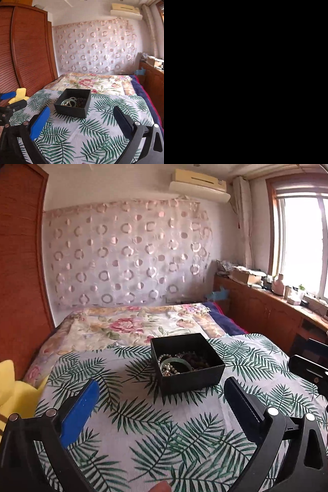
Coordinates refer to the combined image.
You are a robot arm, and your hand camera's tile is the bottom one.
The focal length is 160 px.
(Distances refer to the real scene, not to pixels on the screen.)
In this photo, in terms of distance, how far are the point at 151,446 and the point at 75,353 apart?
1.066 ft

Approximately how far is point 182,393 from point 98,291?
1.981 m

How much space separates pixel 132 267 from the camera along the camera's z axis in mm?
1901

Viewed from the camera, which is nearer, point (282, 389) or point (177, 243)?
point (282, 389)

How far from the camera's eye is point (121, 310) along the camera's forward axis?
138.3 centimetres

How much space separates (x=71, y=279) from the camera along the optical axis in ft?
5.717

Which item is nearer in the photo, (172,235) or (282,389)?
(282,389)

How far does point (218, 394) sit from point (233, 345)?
0.659ft

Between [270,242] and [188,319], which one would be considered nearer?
[188,319]

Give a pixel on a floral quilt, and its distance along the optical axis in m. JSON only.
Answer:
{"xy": [132, 325], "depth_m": 1.150}

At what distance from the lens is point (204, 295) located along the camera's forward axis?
2227 mm

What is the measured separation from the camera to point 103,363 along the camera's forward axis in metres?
0.356

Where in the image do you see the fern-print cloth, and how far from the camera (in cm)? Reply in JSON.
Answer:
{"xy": [137, 429], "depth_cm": 21.1}

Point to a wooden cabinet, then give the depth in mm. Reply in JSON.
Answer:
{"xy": [276, 313], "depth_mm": 1195}

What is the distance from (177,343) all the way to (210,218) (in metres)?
2.241

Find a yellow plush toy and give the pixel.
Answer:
(8,406)

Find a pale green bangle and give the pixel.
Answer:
(177, 360)

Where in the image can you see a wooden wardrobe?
[6, 265]

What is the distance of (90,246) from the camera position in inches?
64.05

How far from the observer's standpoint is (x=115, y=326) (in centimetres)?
113.2

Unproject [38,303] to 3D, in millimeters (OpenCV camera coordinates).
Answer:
(-925, -193, 861)

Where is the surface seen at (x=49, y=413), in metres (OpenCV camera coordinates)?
(-0.058, 0.042, 0.054)

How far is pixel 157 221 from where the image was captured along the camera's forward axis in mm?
1677
